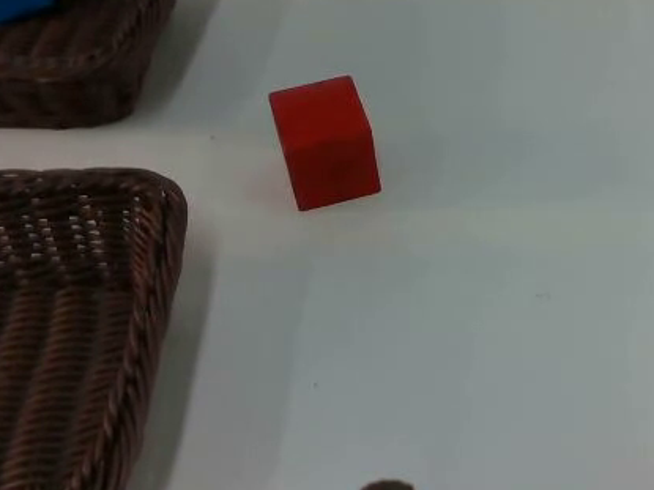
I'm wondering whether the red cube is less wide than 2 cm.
No

